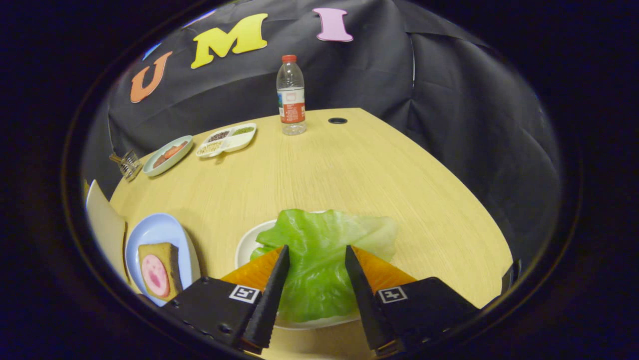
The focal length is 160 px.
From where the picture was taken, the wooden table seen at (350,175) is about 0.259 meters away.
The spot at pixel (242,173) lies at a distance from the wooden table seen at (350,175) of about 0.192 meters.
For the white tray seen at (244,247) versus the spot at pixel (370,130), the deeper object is the spot at pixel (370,130).
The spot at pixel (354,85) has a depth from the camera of 0.631 meters.
